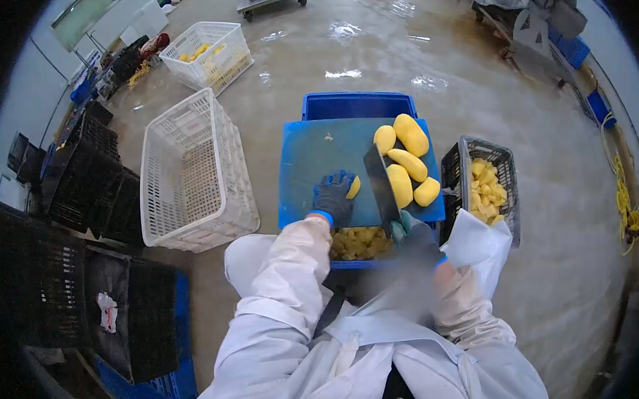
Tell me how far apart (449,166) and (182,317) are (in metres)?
1.32

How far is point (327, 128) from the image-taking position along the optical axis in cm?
64.7

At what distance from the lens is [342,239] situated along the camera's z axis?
2.384 feet

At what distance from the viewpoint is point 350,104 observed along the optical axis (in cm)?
67.4

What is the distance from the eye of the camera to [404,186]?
53.2cm

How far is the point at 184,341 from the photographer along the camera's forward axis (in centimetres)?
73.1

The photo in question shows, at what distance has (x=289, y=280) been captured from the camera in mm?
306

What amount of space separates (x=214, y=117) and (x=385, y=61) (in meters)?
0.97

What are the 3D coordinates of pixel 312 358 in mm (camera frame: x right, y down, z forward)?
(-10, 187, 211)

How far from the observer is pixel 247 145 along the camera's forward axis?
104.3 centimetres

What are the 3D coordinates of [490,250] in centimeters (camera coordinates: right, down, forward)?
(35.7, 10.8, 35.2)

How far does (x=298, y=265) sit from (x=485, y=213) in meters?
0.78

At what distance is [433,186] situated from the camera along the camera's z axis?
0.54 m

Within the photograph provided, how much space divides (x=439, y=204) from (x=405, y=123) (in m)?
0.25

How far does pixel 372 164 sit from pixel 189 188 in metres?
0.90

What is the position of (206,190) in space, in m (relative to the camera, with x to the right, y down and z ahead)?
(-0.539, -0.043, 0.961)

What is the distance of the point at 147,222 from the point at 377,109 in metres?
0.91

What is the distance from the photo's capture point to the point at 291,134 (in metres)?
0.65
